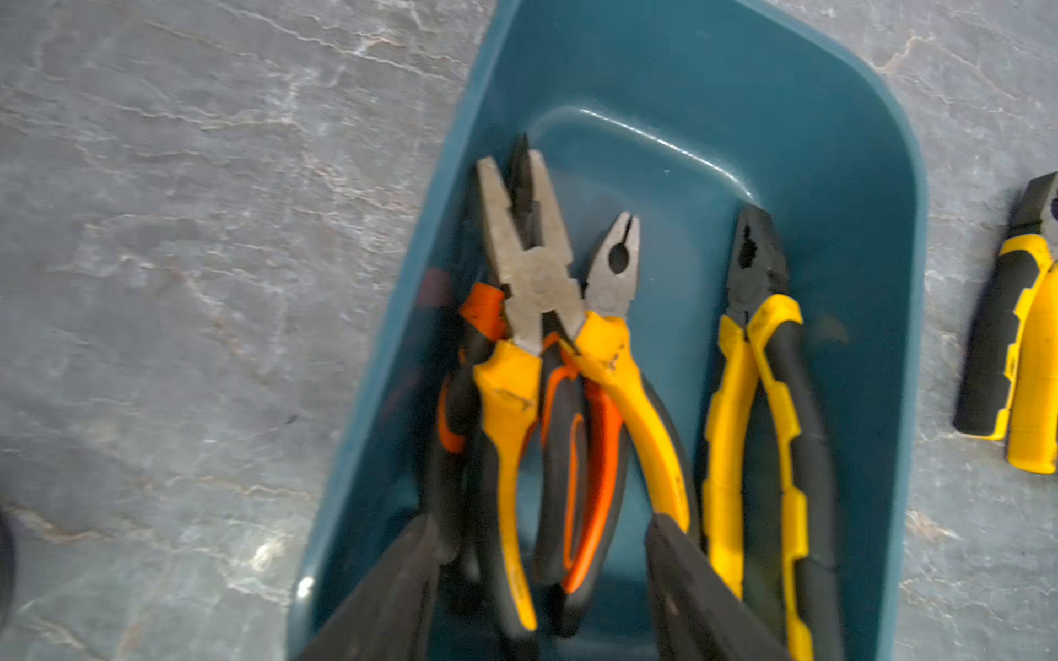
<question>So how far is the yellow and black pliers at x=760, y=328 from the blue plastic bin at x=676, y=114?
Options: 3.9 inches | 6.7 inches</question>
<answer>3.9 inches</answer>
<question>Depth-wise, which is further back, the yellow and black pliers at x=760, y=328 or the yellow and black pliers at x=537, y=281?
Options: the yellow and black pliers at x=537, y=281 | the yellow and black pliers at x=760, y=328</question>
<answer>the yellow and black pliers at x=760, y=328</answer>
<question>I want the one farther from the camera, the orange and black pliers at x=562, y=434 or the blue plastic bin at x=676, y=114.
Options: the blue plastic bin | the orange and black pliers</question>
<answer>the blue plastic bin</answer>
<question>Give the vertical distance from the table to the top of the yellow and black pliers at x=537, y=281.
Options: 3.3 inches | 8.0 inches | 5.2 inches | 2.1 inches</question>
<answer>2.1 inches</answer>
